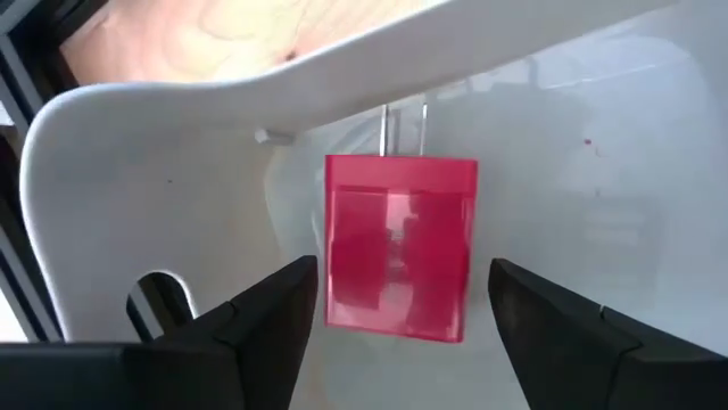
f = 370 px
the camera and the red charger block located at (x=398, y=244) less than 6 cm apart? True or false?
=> False.
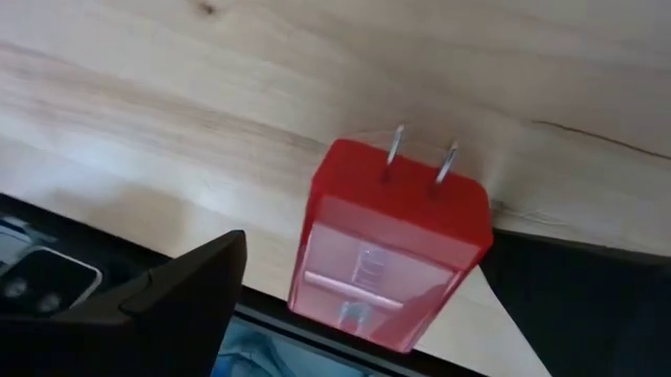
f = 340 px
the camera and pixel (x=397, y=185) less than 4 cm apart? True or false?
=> False.
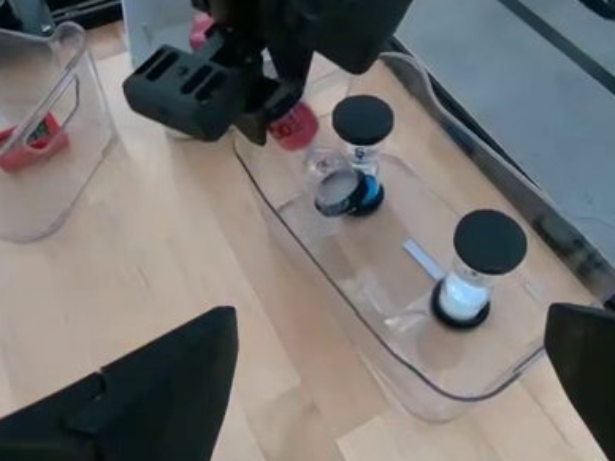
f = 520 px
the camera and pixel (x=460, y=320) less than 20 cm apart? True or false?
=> False.
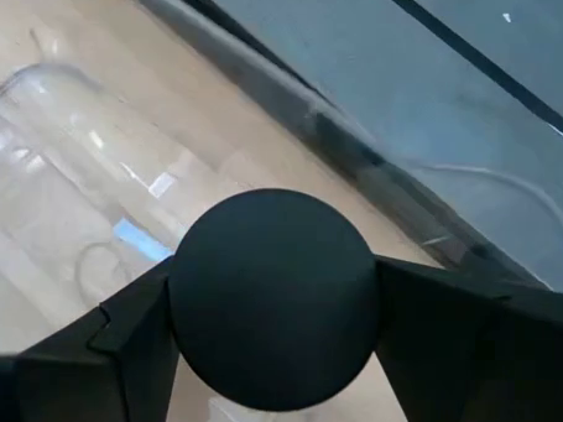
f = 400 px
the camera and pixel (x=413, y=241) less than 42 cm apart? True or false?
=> True.
